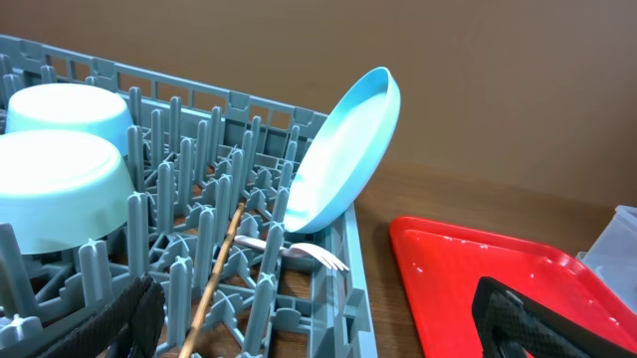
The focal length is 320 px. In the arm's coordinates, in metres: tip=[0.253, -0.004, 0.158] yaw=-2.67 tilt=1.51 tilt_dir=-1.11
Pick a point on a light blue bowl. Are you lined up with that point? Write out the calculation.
Light blue bowl: pixel (350, 143)
Spot straight below the gripper: below the image
Offset right in the image: about 0.047 m
Offset up in the image: about 0.255 m
Image right, in the arm's axes = (cos(yaw), sin(yaw)) = (cos(-2.67), sin(-2.67)) = (-0.891, -0.454)
Image up, in the arm's axes = (-sin(yaw), cos(yaw)) = (0.454, -0.891)
Move = offset right * image right + offset up * image up = 0.047 * (-0.891, -0.454) + 0.255 * (0.454, -0.891) = (0.074, -0.249) m
Goal = tip + move = (0.253, -0.004) + (0.074, -0.249) = (0.327, -0.253) m
Distance to move = sqrt(0.074^2 + (-0.249)^2) = 0.260 m
Lined up (within 0.02 m)? 0.260 >= 0.02, so no
